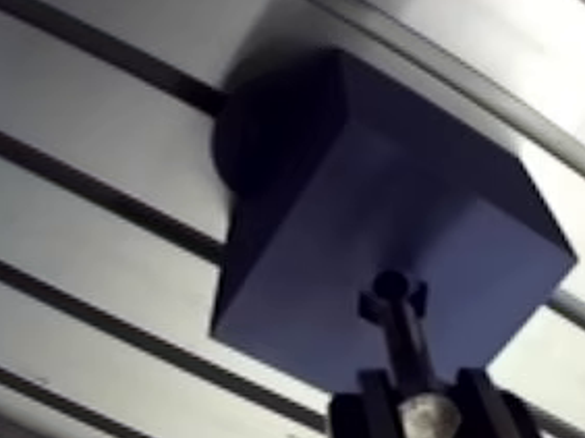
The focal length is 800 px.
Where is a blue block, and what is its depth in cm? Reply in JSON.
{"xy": [310, 216], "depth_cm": 20.0}
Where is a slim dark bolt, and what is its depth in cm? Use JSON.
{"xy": [399, 351], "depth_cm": 18.3}
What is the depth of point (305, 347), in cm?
22.3
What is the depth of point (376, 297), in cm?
20.4
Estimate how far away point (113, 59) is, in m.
0.253
